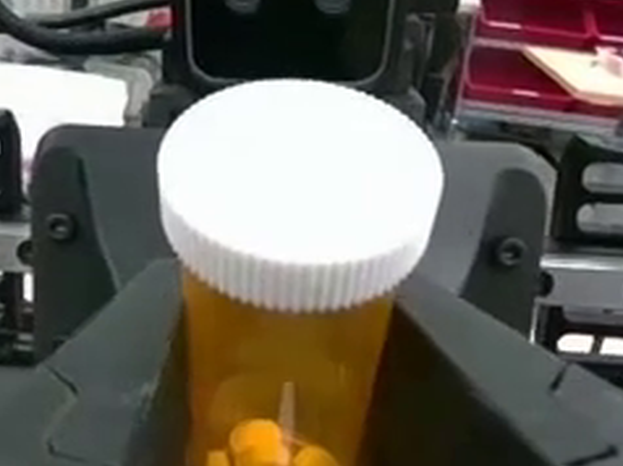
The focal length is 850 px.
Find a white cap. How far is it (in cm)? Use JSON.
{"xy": [302, 176], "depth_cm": 8.1}
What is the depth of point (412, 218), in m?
0.078
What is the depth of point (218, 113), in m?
0.088
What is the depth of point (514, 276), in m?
0.153
